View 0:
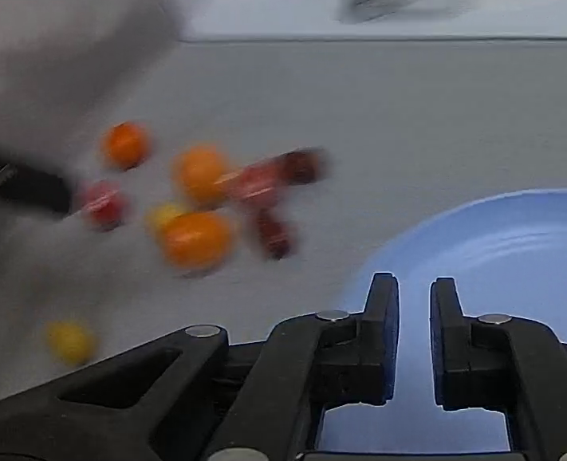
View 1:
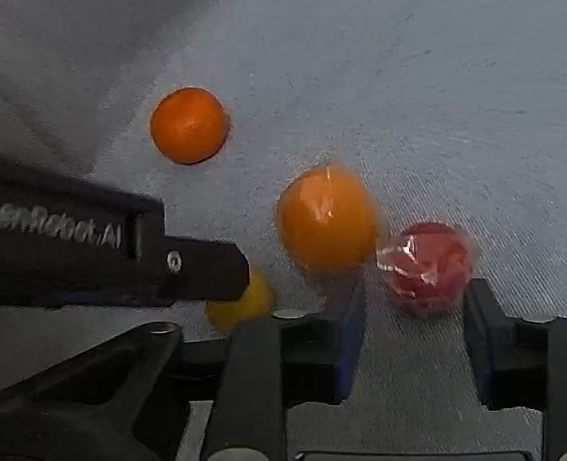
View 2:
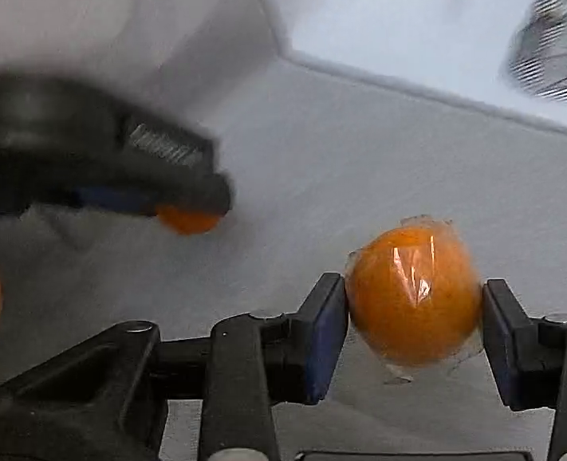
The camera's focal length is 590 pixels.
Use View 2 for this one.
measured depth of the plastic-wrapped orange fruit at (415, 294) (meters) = 0.13
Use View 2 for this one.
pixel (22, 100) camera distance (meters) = 0.13
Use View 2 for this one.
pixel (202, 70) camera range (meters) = 0.36
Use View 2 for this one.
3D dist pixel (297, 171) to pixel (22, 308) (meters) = 0.18
